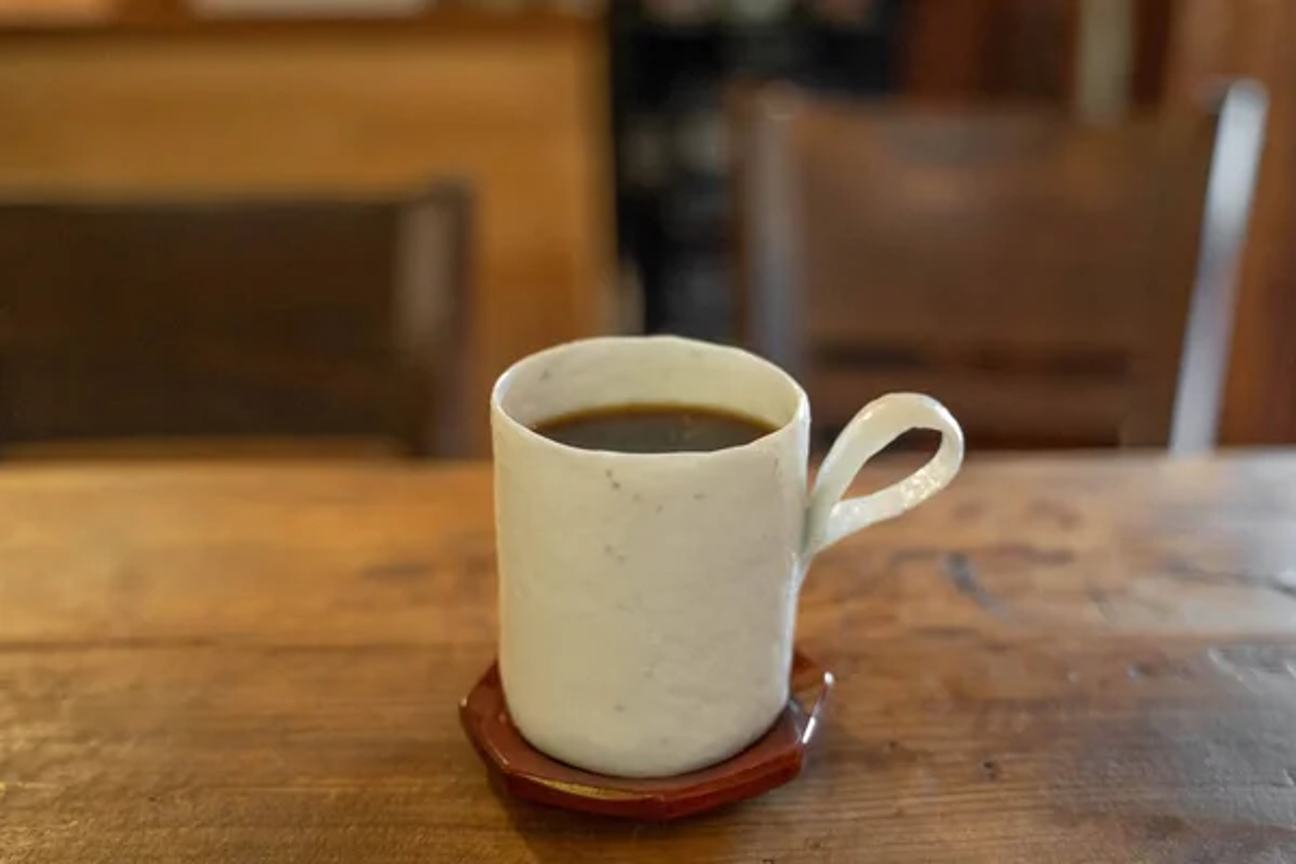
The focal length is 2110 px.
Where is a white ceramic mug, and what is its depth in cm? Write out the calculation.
Pixel: (668, 549)
Endpoints: (538, 748), (789, 376)
Apparent span = sqrt((789 - 538)**2 + (748 - 376)**2) = 449 px
Physical span ~ 11.3 cm
Depth = focal length * physical span / apparent span = 2110 * 11.3 / 449 = 53.1 cm
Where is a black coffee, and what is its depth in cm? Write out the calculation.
Pixel: (653, 428)
Endpoints: (534, 428), (772, 430)
Apparent span = sqrt((772 - 534)**2 + (430 - 428)**2) = 238 px
Physical span ~ 6.4 cm
Depth = focal length * physical span / apparent span = 2110 * 6.4 / 238 = 56.7 cm
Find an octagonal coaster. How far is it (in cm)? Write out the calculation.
Pixel: (655, 791)
Endpoints: (487, 765), (806, 748)
Apparent span = sqrt((806 - 487)**2 + (765 - 748)**2) = 319 px
Physical span ~ 8.3 cm
Depth = focal length * physical span / apparent span = 2110 * 8.3 / 319 = 54.9 cm
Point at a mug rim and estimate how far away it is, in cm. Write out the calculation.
Pixel: (642, 340)
Endpoints: (491, 392), (808, 398)
Apparent span = sqrt((808 - 491)**2 + (398 - 392)**2) = 317 px
Physical span ~ 8.2 cm
Depth = focal length * physical span / apparent span = 2110 * 8.2 / 317 = 54.6 cm
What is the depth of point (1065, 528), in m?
0.697
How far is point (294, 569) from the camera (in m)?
0.673
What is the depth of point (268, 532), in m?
0.698
